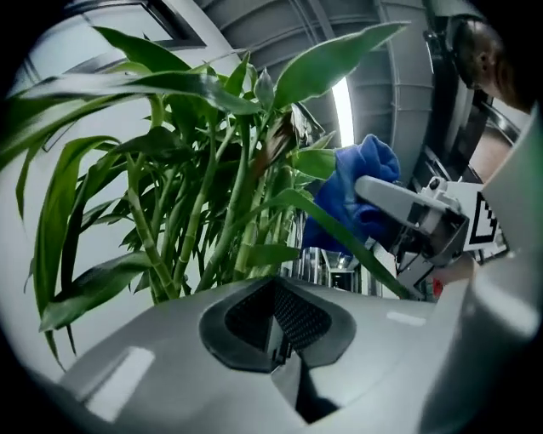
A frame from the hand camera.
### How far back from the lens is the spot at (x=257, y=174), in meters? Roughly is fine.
0.17 m

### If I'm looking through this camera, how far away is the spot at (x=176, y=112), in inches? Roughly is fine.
7 in

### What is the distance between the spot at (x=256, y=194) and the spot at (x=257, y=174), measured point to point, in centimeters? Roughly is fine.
3 cm

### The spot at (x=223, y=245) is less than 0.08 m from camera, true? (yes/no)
No

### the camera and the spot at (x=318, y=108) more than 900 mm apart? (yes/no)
Yes

